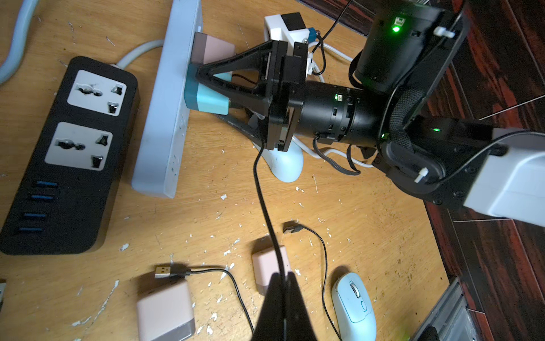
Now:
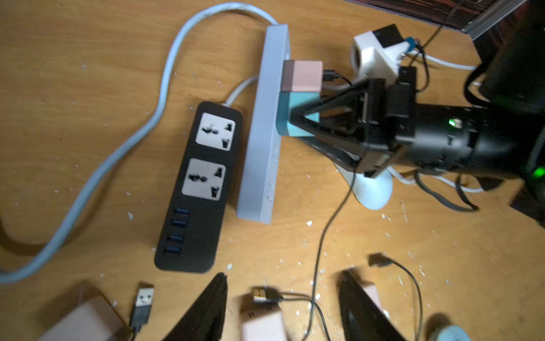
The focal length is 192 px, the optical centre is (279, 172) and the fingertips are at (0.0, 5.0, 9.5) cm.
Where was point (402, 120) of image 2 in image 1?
[294, 85]
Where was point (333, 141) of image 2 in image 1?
[239, 100]
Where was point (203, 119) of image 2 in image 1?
[79, 77]
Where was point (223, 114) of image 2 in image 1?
[110, 75]
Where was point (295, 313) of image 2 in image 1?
[207, 285]
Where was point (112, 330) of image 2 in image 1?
out of view
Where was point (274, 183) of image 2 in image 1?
[180, 156]
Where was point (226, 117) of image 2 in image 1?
[113, 78]
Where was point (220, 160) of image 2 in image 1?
[105, 127]
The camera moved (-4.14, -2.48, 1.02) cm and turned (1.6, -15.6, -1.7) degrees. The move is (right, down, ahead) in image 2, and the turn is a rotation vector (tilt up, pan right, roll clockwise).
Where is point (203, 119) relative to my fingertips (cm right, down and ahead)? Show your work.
Match in image 1: (79, 77)
Lens distortion: small
Corrected for the turn = (79, 77) rotated by (-1.6, 15.6, 1.7) degrees = (169, 97)
Shift in x = 169 - 203 = -34 px
Pixels from centre = 169 - 279 = -110 px
Depth = (focal length × move right - pixels from centre × move ahead) / shift = (192 × (-4.14) - (-110) × 1.02) / (-34) = (-794.88 - (-112.2)) / (-34) = -682.68 / (-34) = 20.1 cm
Right of the camera ≈ -8.0 cm
Down from the camera ≈ -5.2 cm
From the fingertips = (right, down, depth) - fingertips = (-8.0, -5.2, 20.1) - (0.0, 5.0, 9.5) = (-8.0, -10.2, 10.6) cm
Would the fingertips close on that exact spot? no
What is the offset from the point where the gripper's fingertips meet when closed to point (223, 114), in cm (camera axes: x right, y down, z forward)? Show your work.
Match in image 1: (110, 75)
Lens distortion: small
Corrected for the turn = (110, 75) rotated by (-1.6, 15.6, 1.7) degrees = (190, 93)
Shift in x = 190 - 223 = -33 px
Pixels from centre = 190 - 279 = -89 px
Depth = (focal length × move right - pixels from centre × move ahead) / shift = (192 × (-4.14) - (-89) × 1.02) / (-33) = (-794.88 - (-90.78)) / (-33) = -704.1 / (-33) = 21.3 cm
Right of the camera ≈ -6.2 cm
Down from the camera ≈ -6.0 cm
From the fingertips = (right, down, depth) - fingertips = (-6.2, -6.0, 21.3) - (0.0, 5.0, 9.5) = (-6.2, -11.0, 11.8) cm
Would the fingertips close on that exact spot? no
